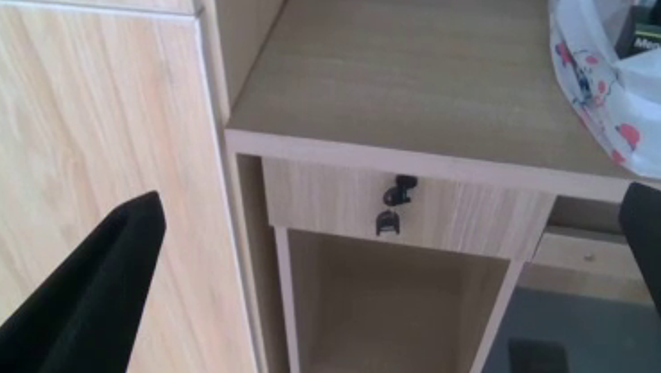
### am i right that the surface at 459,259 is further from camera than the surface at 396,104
Yes

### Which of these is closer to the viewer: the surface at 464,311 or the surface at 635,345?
The surface at 464,311

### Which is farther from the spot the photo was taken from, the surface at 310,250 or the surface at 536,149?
The surface at 310,250

